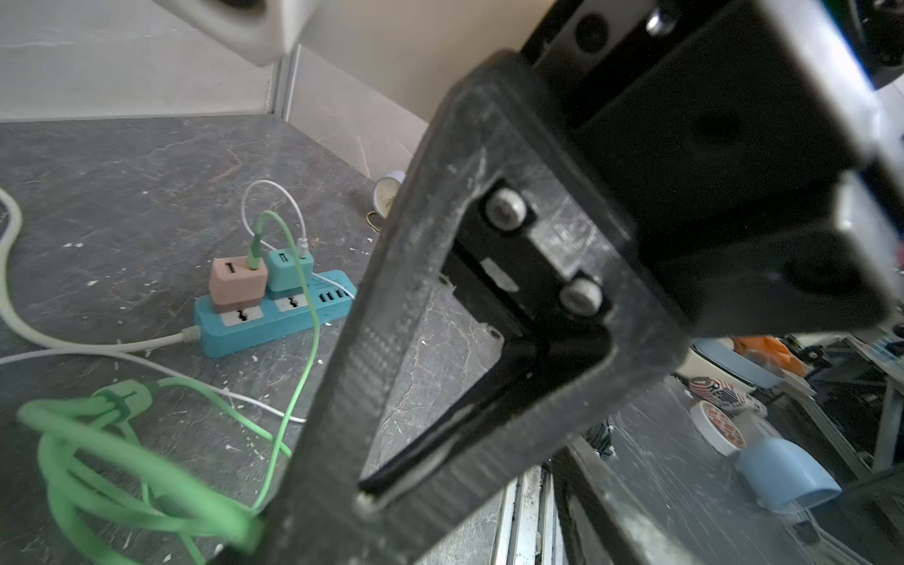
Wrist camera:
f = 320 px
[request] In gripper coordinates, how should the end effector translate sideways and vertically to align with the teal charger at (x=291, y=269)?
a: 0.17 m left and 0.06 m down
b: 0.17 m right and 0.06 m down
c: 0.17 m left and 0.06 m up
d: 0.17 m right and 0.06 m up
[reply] a
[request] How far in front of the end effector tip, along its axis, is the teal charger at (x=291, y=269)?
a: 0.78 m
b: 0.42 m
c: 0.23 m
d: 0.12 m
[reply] c
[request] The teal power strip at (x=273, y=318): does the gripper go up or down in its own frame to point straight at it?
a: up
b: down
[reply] b
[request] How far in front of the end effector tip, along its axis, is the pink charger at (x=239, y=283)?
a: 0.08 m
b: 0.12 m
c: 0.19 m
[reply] c
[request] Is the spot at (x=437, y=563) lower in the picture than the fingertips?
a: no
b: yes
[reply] b
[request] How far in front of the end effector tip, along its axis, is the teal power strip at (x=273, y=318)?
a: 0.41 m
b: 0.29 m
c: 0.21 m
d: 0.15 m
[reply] c
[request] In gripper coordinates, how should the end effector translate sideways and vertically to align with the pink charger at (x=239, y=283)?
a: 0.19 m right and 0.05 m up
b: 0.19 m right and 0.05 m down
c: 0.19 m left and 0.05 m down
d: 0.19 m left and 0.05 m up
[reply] c
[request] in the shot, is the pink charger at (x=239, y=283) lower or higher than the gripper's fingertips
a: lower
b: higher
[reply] b
